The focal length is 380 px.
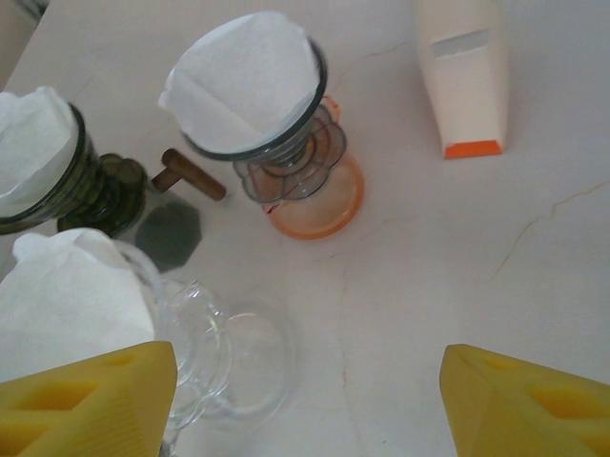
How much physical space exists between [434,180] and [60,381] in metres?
0.34

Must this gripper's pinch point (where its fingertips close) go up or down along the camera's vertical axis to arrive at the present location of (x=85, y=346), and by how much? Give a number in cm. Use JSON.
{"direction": "down", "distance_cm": 3.4}

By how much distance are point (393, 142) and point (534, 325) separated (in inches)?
8.21

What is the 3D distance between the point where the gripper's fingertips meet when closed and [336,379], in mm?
244

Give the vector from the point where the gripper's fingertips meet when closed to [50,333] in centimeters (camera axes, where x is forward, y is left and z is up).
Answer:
(11.2, 14.2, -2.5)

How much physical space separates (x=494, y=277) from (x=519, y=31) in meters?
0.27

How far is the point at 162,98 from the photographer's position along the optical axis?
0.23 m

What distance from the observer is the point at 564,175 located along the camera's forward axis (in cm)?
32.1

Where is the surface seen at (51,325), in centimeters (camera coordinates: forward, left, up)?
(20.6, 14.0, -5.4)

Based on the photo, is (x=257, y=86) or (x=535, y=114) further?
(x=535, y=114)

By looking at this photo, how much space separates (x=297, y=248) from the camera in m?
0.37

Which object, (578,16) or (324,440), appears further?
(578,16)

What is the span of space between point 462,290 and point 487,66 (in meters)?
0.19

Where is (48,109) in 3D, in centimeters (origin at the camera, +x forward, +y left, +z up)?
(27.5, 18.9, 8.9)

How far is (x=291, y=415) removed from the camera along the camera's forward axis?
0.32 metres

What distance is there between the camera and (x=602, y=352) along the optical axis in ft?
0.88

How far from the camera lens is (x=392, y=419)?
0.29m

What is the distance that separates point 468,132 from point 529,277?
0.453 ft

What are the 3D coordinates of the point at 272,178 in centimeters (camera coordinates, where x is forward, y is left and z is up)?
(29.9, 2.5, 4.0)

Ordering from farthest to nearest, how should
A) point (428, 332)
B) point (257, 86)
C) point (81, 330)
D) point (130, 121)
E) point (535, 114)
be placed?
1. point (130, 121)
2. point (535, 114)
3. point (428, 332)
4. point (257, 86)
5. point (81, 330)

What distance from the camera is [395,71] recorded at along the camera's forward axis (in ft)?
1.36

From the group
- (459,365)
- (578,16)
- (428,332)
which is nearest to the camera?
(459,365)

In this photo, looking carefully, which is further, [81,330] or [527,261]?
[527,261]

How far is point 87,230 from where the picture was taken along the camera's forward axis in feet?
0.61

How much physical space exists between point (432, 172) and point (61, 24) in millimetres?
734

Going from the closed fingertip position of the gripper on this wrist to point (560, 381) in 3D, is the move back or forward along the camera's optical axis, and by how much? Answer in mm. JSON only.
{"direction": "back", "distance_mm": 23}

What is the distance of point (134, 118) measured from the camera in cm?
52.2
